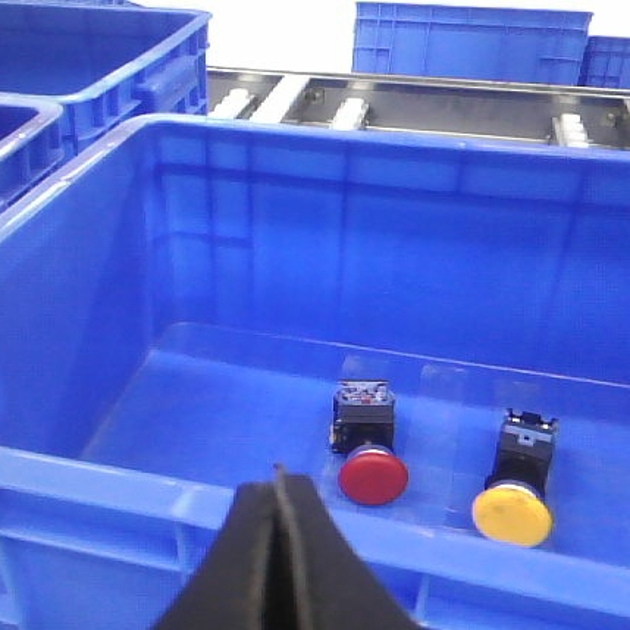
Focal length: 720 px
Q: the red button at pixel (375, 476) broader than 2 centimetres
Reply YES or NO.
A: YES
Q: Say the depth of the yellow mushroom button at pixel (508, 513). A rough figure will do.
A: 35 centimetres
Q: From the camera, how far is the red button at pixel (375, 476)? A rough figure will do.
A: 38 centimetres
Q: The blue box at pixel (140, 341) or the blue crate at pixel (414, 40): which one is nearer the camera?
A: The blue box
